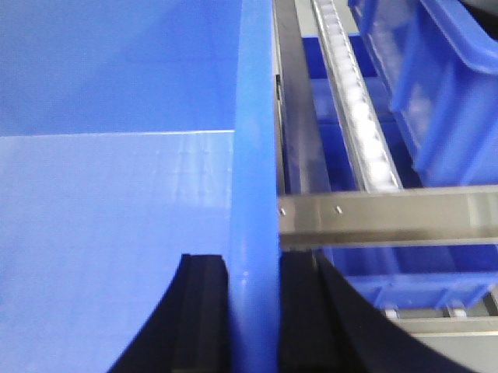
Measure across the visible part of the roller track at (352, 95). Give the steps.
True span: about 4.6 cm
Endpoints: (334, 102), (367, 90)
Span in the image = sqrt((367 - 334)^2 + (102 - 90)^2) = 35 px
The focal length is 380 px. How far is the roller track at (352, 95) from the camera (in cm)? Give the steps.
Distance from the camera = focal length * true span / span in the image = 380 * 4.6 / 35 = 49.9 cm
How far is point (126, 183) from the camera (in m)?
0.309
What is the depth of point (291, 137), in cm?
44.8
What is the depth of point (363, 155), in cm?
42.9
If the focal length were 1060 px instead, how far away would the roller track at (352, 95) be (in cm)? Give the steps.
Distance from the camera = focal length * true span / span in the image = 1060 * 4.6 / 35 = 139.3 cm
